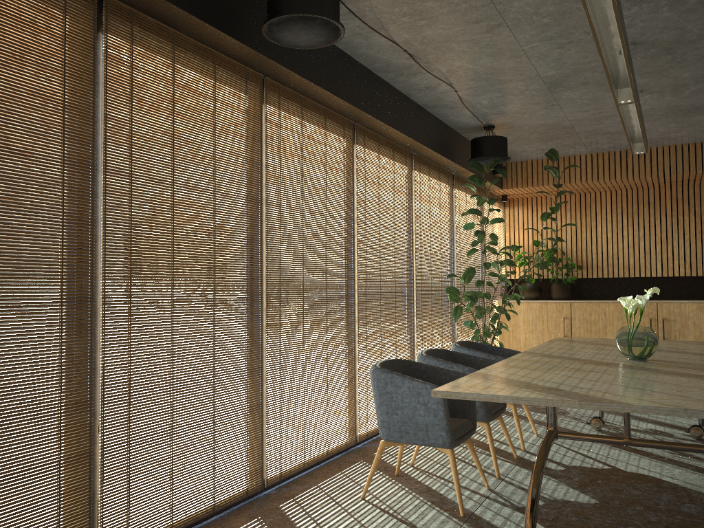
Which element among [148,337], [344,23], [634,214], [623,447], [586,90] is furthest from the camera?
[634,214]

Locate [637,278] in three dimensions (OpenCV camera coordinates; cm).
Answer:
(471, 24, 1004)

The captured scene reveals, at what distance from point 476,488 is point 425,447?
1.21m

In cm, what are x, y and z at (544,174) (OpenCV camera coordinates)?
(301, -140, 950)

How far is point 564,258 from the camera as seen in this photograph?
10.4 m

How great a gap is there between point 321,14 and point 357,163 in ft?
7.74

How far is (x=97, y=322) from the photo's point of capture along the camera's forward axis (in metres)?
3.21

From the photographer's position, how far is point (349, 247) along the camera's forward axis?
18.6 feet

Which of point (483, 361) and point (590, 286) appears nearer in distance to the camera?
point (483, 361)

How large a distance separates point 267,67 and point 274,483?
304 centimetres

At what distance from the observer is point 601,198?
10157mm

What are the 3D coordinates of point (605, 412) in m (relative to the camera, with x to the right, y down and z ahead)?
(2.98, 1.75, 7.18)

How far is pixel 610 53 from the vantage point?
3683 millimetres

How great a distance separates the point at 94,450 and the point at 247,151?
2.22 m

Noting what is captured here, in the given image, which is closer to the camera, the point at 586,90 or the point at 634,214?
the point at 586,90

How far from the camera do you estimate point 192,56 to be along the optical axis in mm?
3877

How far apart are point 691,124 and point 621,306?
9.85 feet

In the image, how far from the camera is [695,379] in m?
3.59

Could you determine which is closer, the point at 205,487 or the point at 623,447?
the point at 205,487

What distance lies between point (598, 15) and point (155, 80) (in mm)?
2492

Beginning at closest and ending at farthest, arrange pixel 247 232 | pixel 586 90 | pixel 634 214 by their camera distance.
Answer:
pixel 247 232
pixel 586 90
pixel 634 214

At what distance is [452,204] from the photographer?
27.3ft

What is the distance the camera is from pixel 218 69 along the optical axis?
4099 mm
